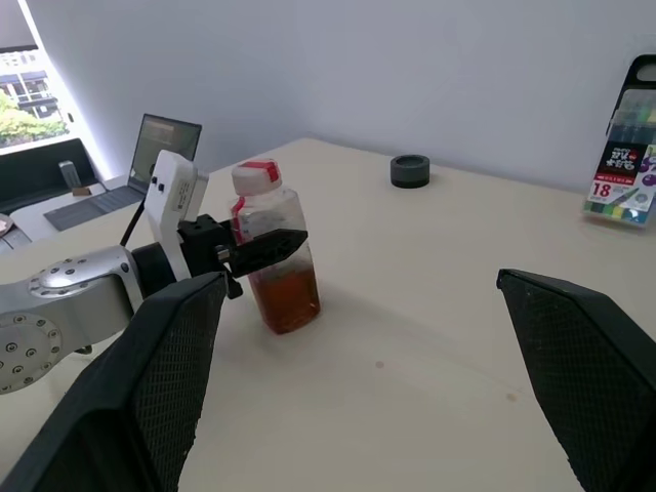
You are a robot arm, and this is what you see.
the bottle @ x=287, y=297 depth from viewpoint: 36.7 centimeters
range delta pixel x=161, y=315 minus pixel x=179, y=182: -18.3 centimeters
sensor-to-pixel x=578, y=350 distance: 7.2 centimeters
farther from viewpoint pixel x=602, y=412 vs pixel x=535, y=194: pixel x=535, y=194
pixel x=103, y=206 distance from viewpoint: 89.0 centimeters
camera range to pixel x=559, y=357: 7.8 centimeters
